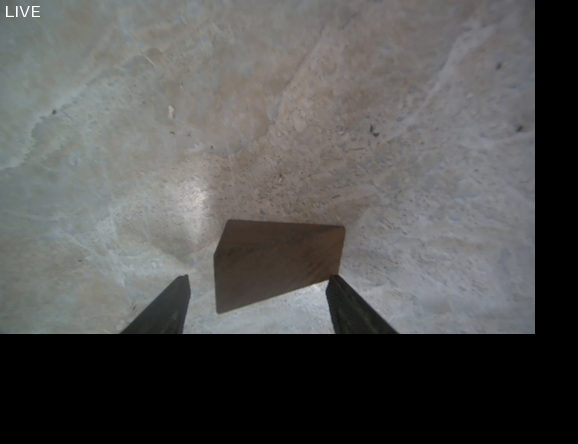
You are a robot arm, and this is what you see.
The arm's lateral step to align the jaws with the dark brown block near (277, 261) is 0.9 centimetres to the right.
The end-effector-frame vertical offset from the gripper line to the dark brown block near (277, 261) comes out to 2.0 centimetres up.
